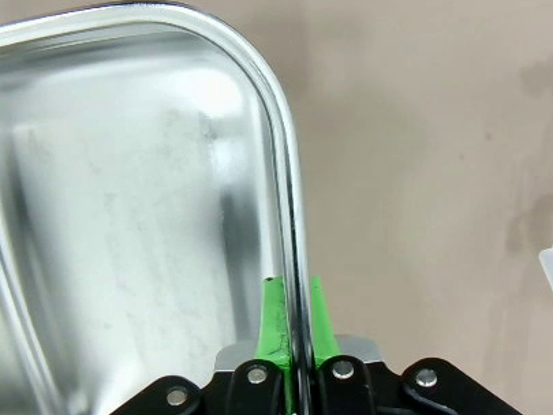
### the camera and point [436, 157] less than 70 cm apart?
yes

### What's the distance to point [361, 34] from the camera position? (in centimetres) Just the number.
34

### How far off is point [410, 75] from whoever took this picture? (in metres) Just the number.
0.34

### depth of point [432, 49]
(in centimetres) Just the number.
34

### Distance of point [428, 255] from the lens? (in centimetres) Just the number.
37

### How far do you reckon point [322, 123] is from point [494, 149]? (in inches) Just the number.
5

